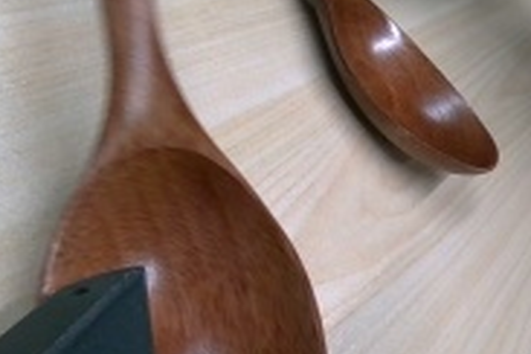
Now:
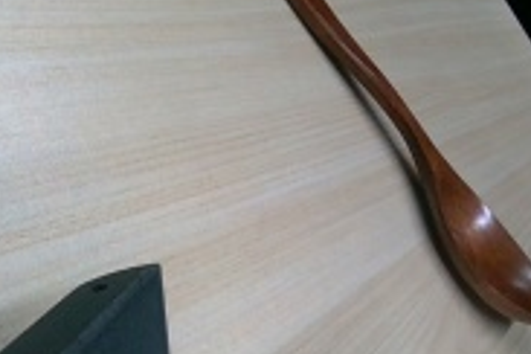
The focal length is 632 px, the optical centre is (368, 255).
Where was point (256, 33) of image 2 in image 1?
out of view
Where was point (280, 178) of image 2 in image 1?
out of view
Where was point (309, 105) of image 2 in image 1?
out of view
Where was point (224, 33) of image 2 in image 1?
out of view
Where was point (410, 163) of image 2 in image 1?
out of view
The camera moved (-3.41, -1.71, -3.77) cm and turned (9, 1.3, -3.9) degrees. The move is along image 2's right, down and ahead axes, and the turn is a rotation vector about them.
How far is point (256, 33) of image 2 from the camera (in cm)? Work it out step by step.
In image 1: out of view, so can't triangulate
Depth by eye ≈ 19.8 cm
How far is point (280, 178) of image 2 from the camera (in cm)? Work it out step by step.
In image 1: out of view, so can't triangulate
Depth by eye ≈ 17.4 cm
